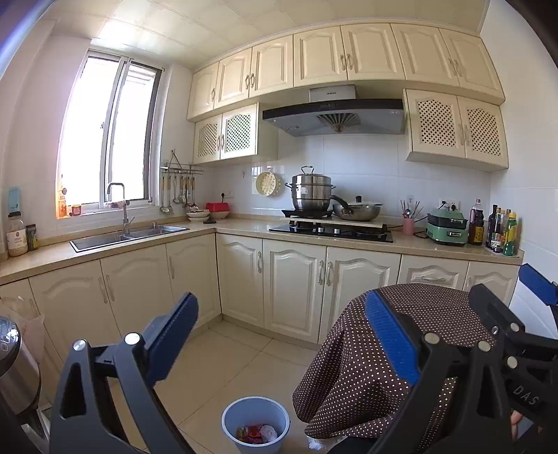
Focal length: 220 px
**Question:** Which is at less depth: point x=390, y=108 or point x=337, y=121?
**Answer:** Point x=390, y=108

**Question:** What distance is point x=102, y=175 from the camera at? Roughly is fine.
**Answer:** 4 ft

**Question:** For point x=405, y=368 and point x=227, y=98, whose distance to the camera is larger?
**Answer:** Point x=227, y=98

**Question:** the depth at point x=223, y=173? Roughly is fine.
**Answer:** 7 ft

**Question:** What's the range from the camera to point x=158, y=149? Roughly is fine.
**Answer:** 5 ft

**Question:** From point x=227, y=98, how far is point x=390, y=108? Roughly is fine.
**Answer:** 4 ft

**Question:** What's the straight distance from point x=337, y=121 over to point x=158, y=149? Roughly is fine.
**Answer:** 5 ft

